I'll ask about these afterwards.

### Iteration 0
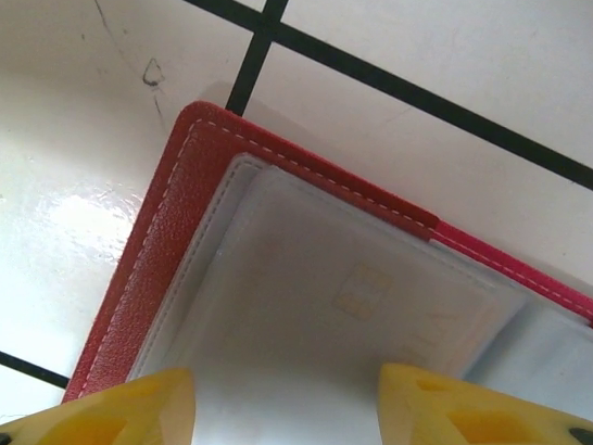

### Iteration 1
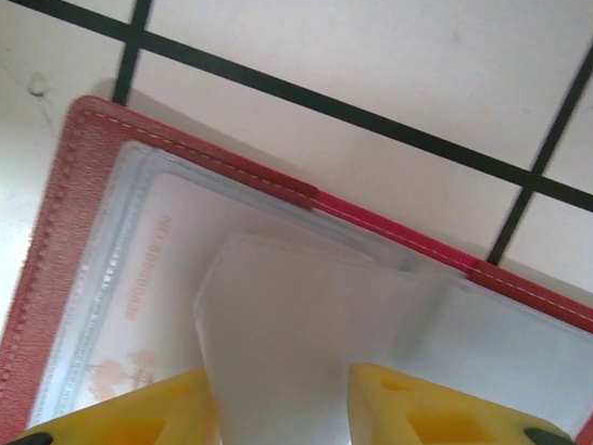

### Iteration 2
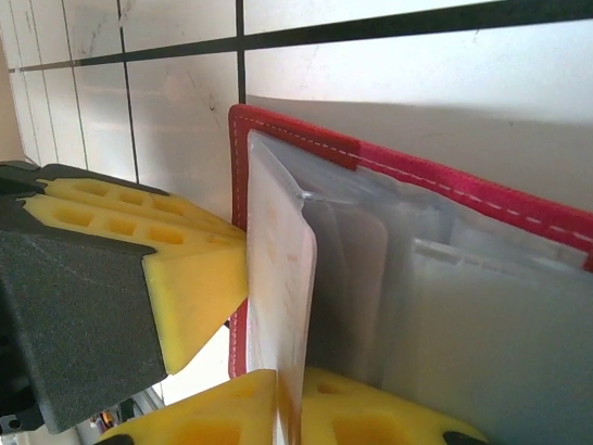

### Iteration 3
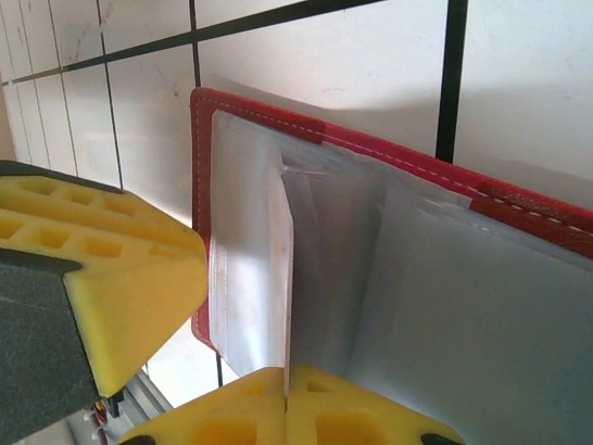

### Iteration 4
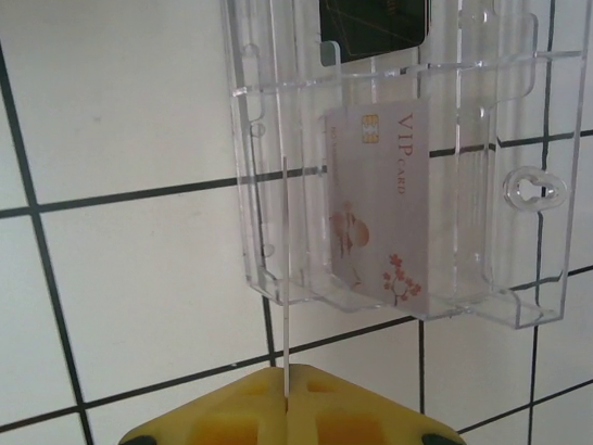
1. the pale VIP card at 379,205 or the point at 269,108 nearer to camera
For the pale VIP card at 379,205 versus the point at 269,108, closer to the camera is the pale VIP card at 379,205.
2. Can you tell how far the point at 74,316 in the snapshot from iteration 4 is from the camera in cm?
The distance between the lens and the point at 74,316 in the snapshot from iteration 4 is 19.4 cm.
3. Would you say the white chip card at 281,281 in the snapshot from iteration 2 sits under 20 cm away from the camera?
Yes.
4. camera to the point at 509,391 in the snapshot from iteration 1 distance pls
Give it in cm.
The estimated depth of the point at 509,391 in the snapshot from iteration 1 from the camera is 11.2 cm.
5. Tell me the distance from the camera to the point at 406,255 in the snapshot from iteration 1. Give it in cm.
The point at 406,255 in the snapshot from iteration 1 lies at roughly 10.7 cm from the camera.
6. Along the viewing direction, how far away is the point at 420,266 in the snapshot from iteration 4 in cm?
The point at 420,266 in the snapshot from iteration 4 appears at a camera distance of 17.3 cm.
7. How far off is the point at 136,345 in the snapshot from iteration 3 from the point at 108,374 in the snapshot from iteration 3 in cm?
Straight-line distance, the point at 108,374 in the snapshot from iteration 3 to the point at 136,345 in the snapshot from iteration 3: 0.9 cm.
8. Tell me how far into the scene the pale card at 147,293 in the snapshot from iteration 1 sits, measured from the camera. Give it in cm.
The camera's distance to the pale card at 147,293 in the snapshot from iteration 1 comes out to 9.8 cm.
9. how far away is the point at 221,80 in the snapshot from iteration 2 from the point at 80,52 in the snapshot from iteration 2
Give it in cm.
A string stretched from the point at 80,52 in the snapshot from iteration 2 to the point at 221,80 in the snapshot from iteration 2 would measure 16.4 cm.
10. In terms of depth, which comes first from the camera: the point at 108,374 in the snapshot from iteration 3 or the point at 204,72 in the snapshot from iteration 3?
Looking at the point at 108,374 in the snapshot from iteration 3 and the point at 204,72 in the snapshot from iteration 3, what sits nearer the lens is the point at 108,374 in the snapshot from iteration 3.
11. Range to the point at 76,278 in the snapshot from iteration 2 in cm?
The camera's distance to the point at 76,278 in the snapshot from iteration 2 comes out to 9.5 cm.
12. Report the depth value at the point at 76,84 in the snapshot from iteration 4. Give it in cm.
Looking through the camera, the point at 76,84 in the snapshot from iteration 4 is about 17.9 cm away.
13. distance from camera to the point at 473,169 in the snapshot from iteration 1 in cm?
The distance from the camera to the point at 473,169 in the snapshot from iteration 1 is 10.6 cm.
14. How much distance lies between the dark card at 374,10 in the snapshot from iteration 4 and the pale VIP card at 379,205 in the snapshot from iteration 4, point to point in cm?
Between the dark card at 374,10 in the snapshot from iteration 4 and the pale VIP card at 379,205 in the snapshot from iteration 4, the distance is 7.6 cm.
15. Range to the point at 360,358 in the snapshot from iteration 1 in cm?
The estimated depth of the point at 360,358 in the snapshot from iteration 1 from the camera is 10.0 cm.
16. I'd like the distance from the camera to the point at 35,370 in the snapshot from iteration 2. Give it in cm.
The camera depth at the point at 35,370 in the snapshot from iteration 2 is 10.0 cm.
